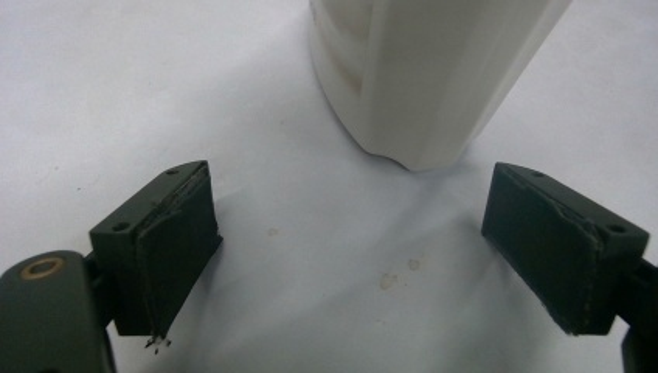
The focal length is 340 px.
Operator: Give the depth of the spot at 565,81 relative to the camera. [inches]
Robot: 5.2 in
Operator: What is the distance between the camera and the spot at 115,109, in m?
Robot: 0.119 m
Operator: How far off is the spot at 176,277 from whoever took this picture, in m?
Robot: 0.069 m
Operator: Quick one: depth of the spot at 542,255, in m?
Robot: 0.070 m
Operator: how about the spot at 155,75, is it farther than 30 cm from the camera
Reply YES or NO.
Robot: NO
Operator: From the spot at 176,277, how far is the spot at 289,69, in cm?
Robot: 9.0 cm
